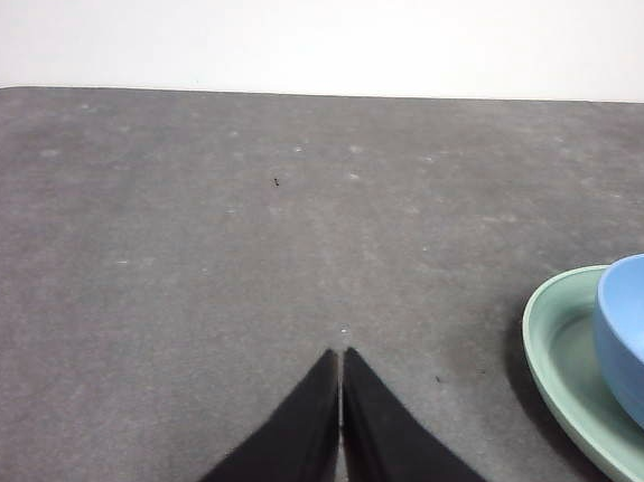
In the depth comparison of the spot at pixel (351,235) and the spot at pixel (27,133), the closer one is the spot at pixel (351,235).
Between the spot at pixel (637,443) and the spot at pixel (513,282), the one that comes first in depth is the spot at pixel (637,443).
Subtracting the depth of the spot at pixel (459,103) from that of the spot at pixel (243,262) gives -37 cm.
